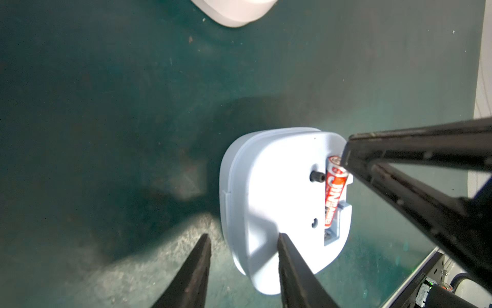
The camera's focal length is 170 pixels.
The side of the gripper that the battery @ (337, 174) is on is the right.
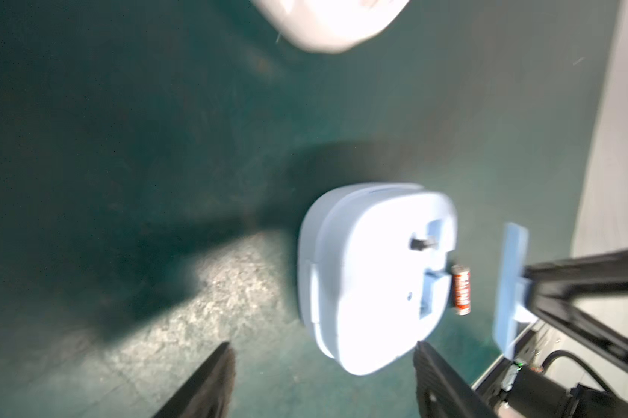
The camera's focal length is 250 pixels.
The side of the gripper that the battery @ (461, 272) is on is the right.
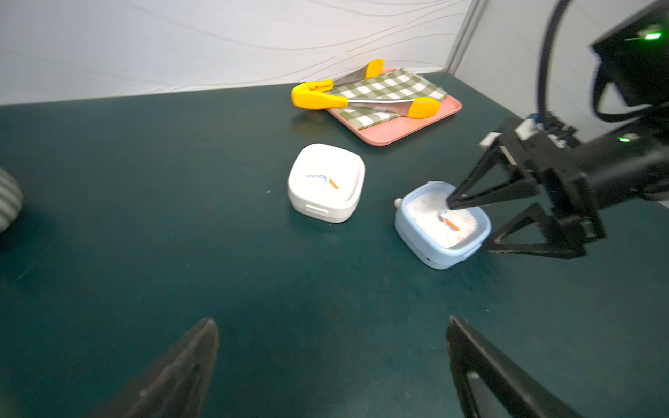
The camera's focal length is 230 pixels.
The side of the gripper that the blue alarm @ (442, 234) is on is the right.
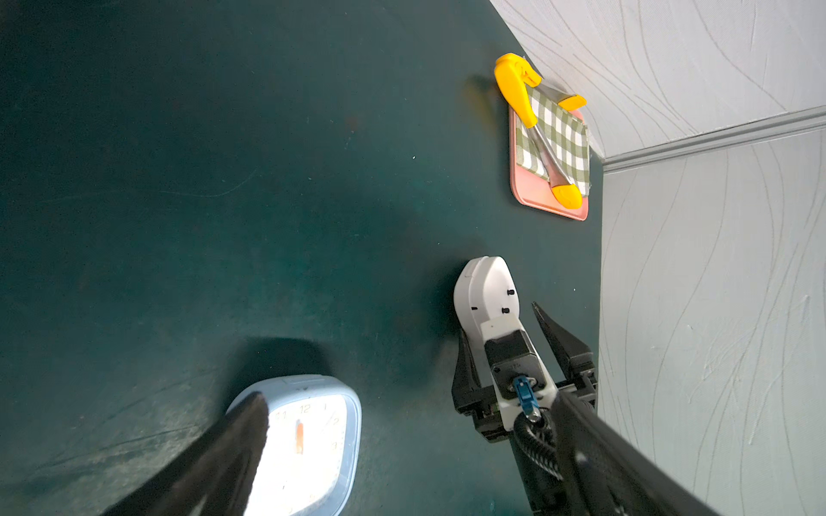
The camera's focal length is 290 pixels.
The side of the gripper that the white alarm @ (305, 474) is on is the left.
